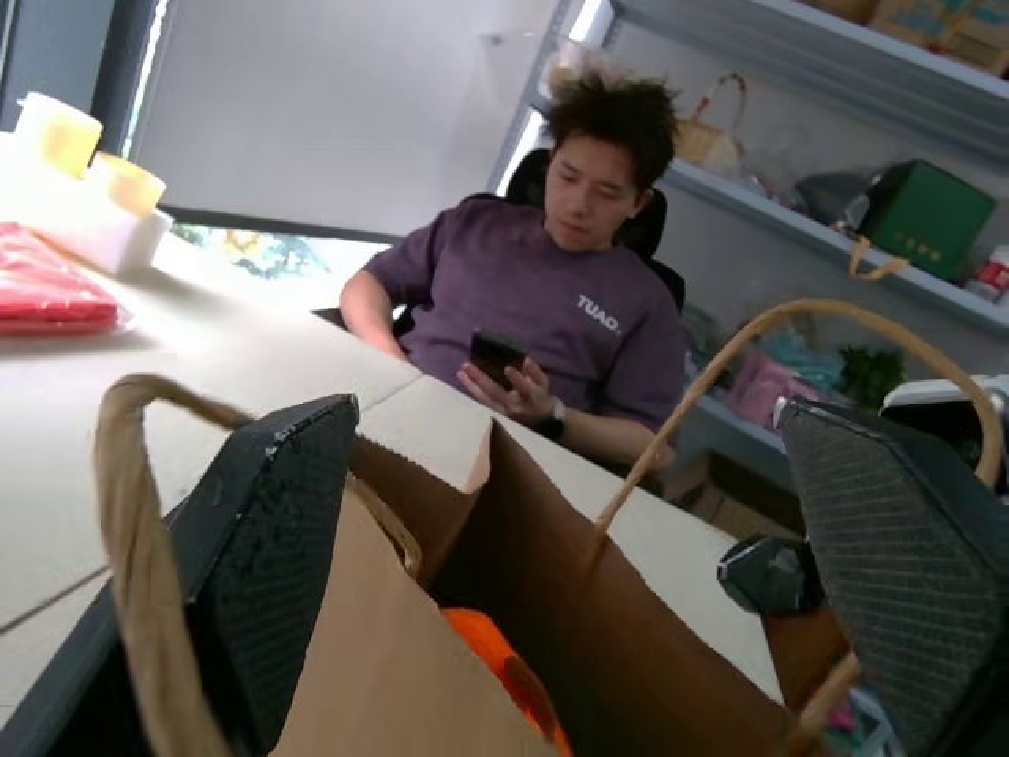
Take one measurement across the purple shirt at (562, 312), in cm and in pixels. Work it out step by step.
Physical size: about 54.9 cm
Edge pixels: (373, 273), (683, 337)
Apparent size = sqrt((683 - 373)^2 + (337 - 273)^2) = 317 px
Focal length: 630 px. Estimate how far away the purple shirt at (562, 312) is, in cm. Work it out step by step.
Depth = focal length * physical size / apparent size = 630 * 54.9 / 317 = 109.1 cm
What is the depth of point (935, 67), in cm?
125.5
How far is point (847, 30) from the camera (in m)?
1.287
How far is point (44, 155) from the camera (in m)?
0.541
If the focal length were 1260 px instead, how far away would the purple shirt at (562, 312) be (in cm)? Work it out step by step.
Depth = focal length * physical size / apparent size = 1260 * 54.9 / 317 = 218.2 cm
